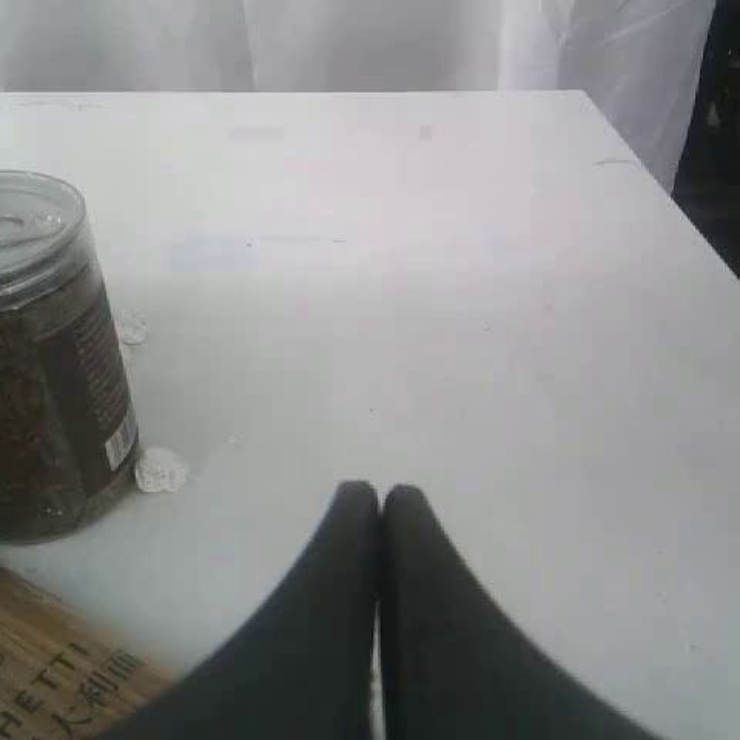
- the dark can near 6,366 left/right from fingers: 12.0 centimeters left.
